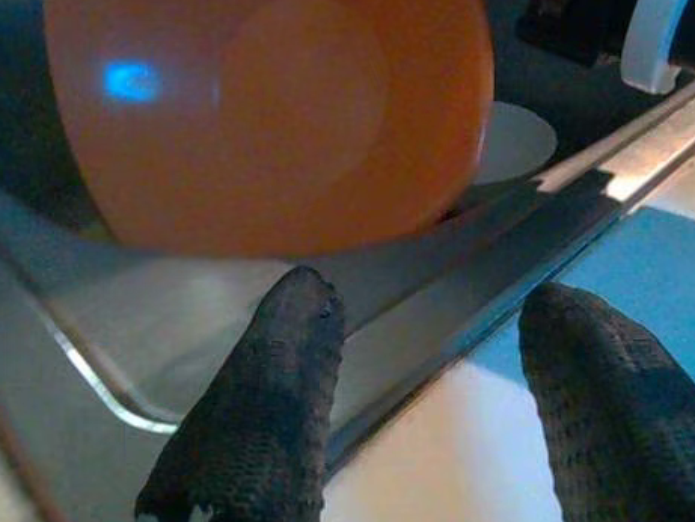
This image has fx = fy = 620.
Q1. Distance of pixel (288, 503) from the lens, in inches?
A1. 2.5 in.

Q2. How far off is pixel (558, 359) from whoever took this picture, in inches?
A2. 3.3 in.

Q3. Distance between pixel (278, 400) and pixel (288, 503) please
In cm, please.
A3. 1.1 cm.

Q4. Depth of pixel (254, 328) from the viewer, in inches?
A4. 3.2 in.

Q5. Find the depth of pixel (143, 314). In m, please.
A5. 0.156 m.

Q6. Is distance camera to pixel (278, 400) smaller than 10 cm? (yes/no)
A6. Yes.

